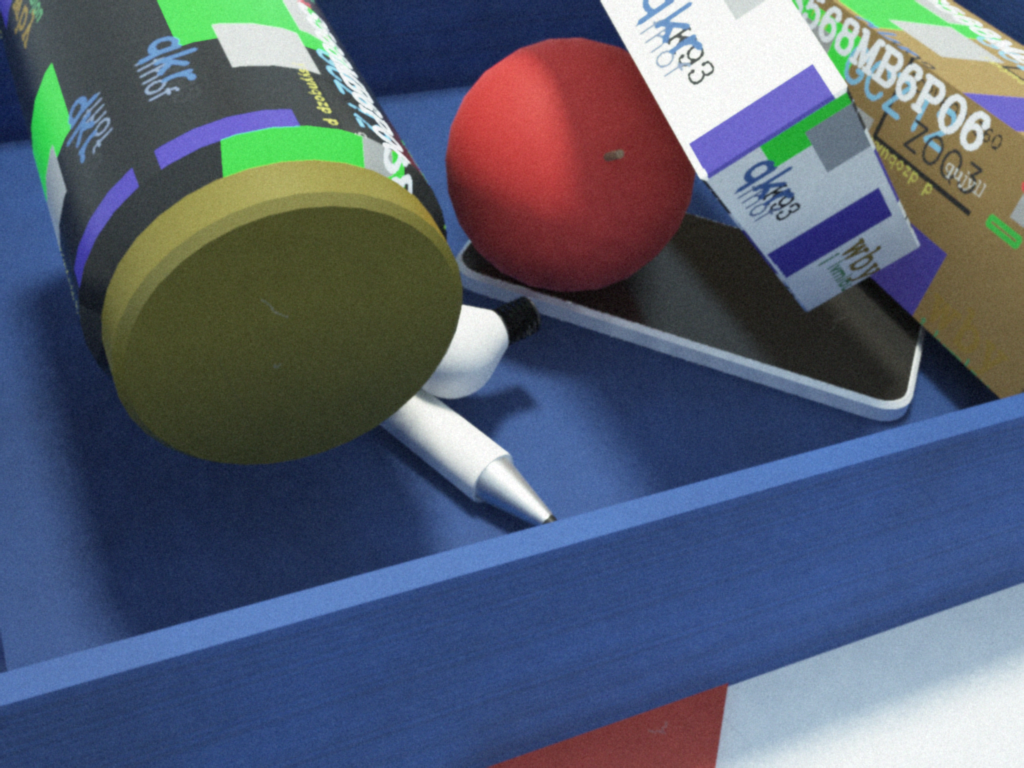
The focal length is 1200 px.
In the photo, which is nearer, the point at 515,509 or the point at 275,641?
the point at 275,641

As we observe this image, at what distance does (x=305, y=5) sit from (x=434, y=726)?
6.86 inches

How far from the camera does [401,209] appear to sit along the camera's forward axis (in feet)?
0.800

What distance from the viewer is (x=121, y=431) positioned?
0.336 metres

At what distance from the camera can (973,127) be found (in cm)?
36.3

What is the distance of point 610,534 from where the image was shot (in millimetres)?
230

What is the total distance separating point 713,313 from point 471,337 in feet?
0.328

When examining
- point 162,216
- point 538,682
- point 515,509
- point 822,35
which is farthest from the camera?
point 822,35

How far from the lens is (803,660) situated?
0.305 meters

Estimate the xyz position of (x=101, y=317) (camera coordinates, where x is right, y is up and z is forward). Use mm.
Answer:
(-86, 14, 250)

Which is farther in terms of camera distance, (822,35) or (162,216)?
(822,35)

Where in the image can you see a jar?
(233, 220)

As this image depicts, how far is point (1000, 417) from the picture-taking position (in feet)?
0.876

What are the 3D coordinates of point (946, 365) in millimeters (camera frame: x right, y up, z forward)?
(144, 6, 396)

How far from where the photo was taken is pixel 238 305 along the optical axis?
242mm

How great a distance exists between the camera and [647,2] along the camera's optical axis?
0.295 metres

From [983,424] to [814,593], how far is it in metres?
0.055

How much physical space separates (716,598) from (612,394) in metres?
0.114
